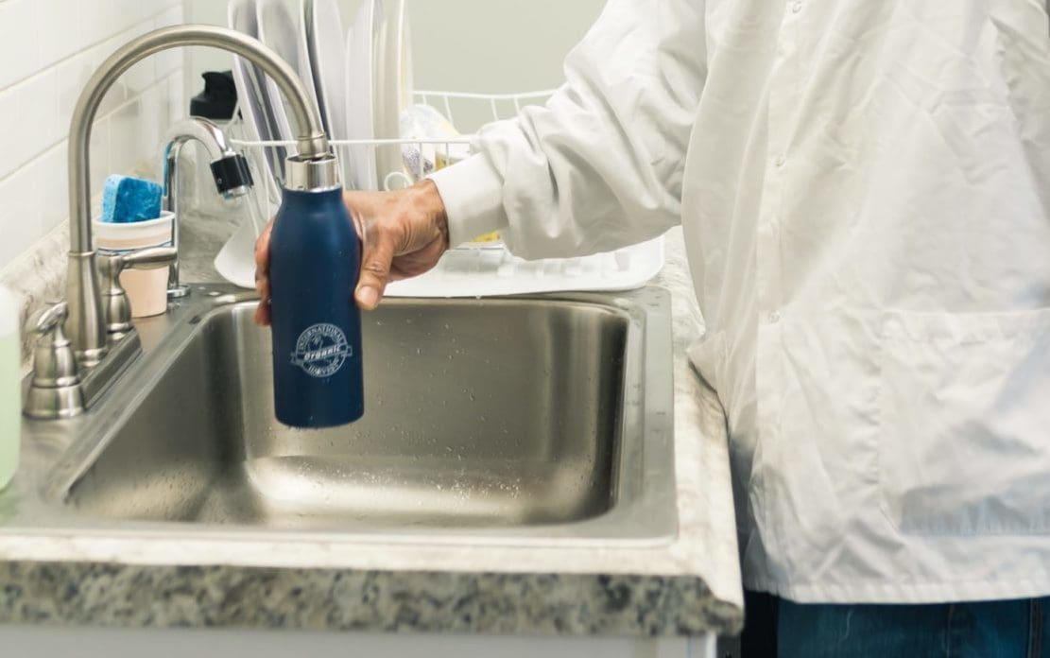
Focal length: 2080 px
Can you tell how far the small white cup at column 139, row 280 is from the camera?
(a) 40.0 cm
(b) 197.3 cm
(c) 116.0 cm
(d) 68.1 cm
(b)
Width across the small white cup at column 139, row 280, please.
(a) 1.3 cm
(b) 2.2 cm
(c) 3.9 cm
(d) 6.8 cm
(d)
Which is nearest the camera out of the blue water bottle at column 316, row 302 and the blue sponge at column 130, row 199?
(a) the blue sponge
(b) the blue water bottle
(b)
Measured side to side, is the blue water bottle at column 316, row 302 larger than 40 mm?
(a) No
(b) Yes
(b)
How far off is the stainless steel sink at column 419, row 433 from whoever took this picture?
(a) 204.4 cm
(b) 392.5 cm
(a)
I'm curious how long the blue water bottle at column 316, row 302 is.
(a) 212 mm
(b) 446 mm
(a)
